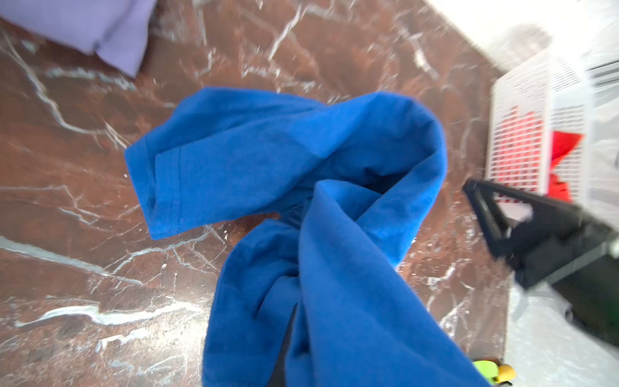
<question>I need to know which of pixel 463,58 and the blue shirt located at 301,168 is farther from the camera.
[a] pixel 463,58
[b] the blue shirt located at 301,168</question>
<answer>[a] pixel 463,58</answer>
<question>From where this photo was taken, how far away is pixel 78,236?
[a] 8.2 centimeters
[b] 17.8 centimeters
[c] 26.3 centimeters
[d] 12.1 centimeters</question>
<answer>[b] 17.8 centimeters</answer>
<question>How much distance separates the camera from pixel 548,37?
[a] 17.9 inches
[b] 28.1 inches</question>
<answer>[a] 17.9 inches</answer>
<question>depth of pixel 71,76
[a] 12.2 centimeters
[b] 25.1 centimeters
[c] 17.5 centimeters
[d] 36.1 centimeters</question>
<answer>[c] 17.5 centimeters</answer>
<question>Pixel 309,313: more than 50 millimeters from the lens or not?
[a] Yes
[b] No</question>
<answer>[a] Yes</answer>
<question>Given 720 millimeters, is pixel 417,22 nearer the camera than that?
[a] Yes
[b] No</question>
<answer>[a] Yes</answer>
